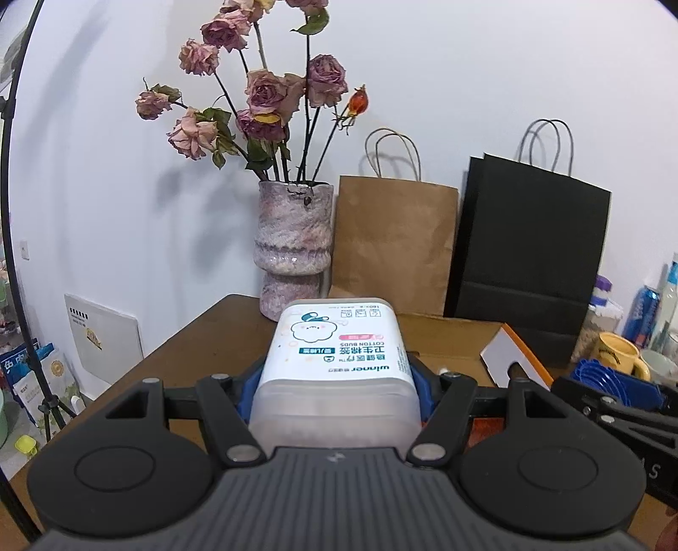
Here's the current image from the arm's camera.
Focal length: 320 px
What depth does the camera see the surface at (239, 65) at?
Somewhere near 51.6 cm.

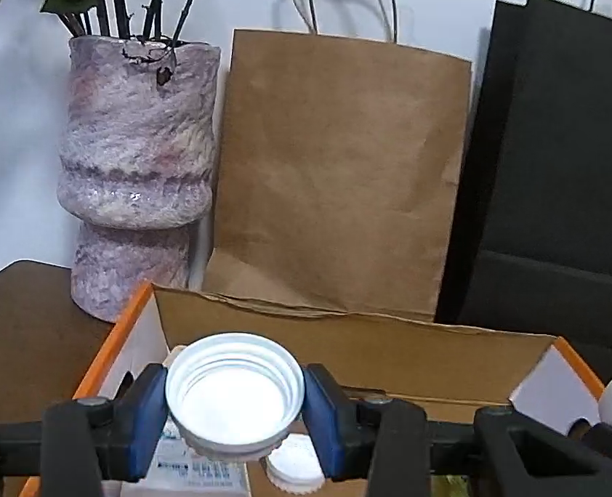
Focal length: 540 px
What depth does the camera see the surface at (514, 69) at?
Somewhere near 36.8 cm.

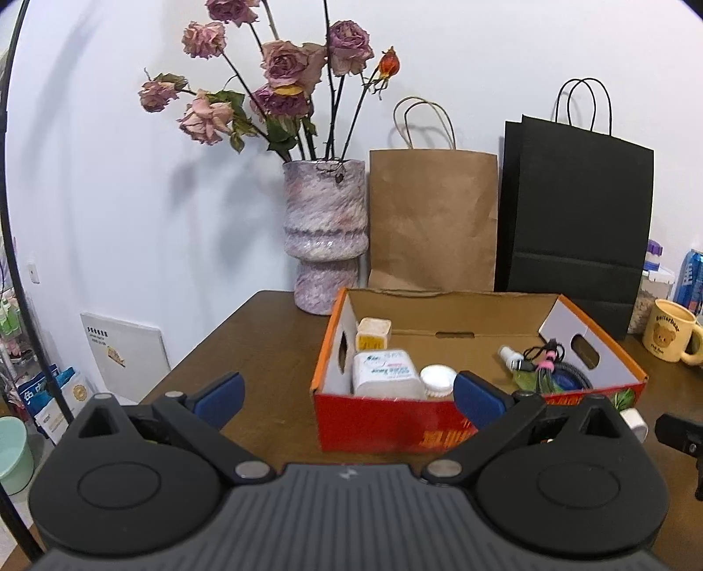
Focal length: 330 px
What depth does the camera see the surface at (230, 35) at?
Somewhere near 46.6 cm.

